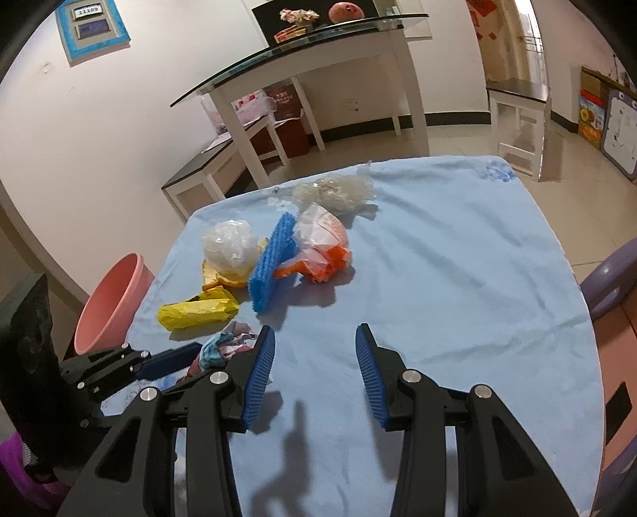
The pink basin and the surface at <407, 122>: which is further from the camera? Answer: the surface at <407, 122>
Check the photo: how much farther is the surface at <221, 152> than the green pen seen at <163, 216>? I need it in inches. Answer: no green pen in view
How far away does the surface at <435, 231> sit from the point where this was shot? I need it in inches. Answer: approximately 8.1 inches
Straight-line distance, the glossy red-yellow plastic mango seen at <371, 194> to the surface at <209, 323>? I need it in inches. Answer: not in view
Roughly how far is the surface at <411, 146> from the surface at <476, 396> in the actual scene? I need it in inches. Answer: approximately 65.2 inches
